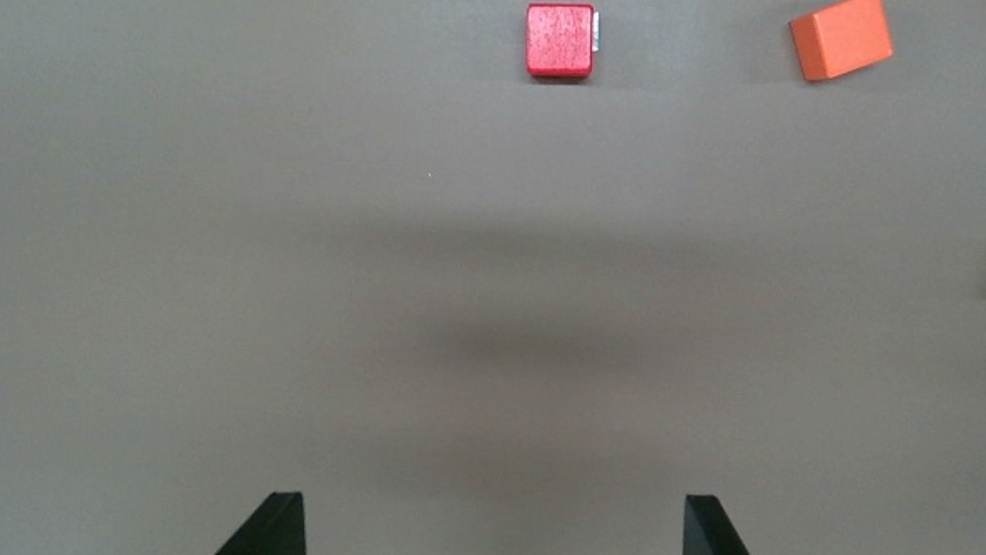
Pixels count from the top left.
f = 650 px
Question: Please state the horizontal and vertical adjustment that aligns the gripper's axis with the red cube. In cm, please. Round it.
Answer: The in-plane displacement between the gripper axis and the red cube amounts to 3 cm to the right and 20 cm up.

